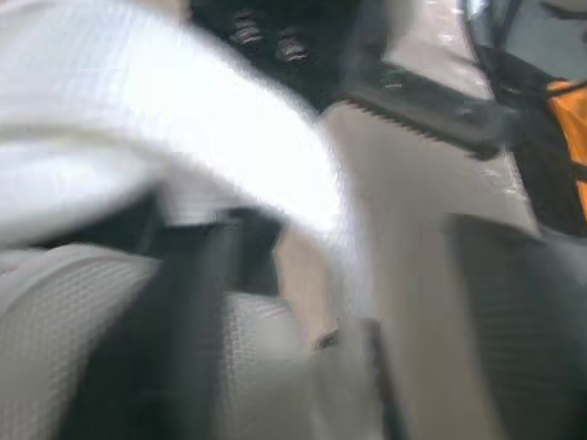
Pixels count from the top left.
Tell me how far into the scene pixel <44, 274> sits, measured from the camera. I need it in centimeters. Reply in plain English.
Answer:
The depth at pixel <44, 274> is 8.4 centimetres.
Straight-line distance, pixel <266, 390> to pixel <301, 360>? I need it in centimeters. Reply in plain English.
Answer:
Pixel <266, 390> and pixel <301, 360> sit about 1.0 centimetres from each other.
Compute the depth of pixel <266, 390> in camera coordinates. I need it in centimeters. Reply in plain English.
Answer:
The range from the camera to pixel <266, 390> is 9.6 centimetres.
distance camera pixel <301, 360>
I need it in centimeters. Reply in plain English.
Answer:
The photo places pixel <301, 360> at a depth of 10.3 centimetres.
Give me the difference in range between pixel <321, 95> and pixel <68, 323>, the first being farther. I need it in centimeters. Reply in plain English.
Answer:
The distance from the camera to pixel <321, 95> exceeds that to pixel <68, 323> by 3.0 centimetres.
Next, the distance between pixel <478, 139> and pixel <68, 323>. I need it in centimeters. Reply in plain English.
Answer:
The segment joining pixel <478, 139> and pixel <68, 323> has a length of 9.7 centimetres.
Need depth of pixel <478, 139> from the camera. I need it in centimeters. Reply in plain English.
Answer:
Pixel <478, 139> is at a depth of 12.1 centimetres.
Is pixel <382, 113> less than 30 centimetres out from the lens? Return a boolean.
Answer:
True
